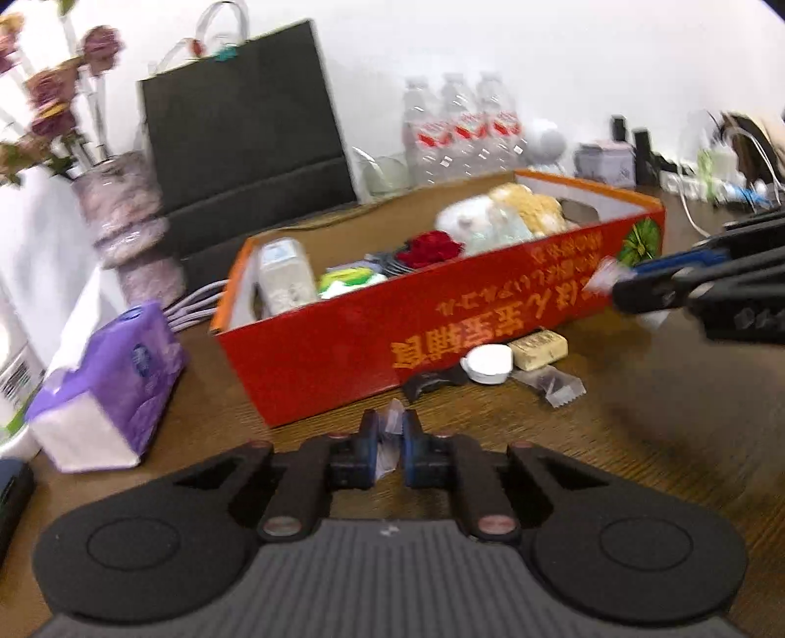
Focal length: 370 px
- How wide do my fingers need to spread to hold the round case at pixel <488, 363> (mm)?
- ~30 millimetres
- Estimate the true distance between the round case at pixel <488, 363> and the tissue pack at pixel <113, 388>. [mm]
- ~234 millimetres
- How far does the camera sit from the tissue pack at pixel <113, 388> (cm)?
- ~18.3 centimetres
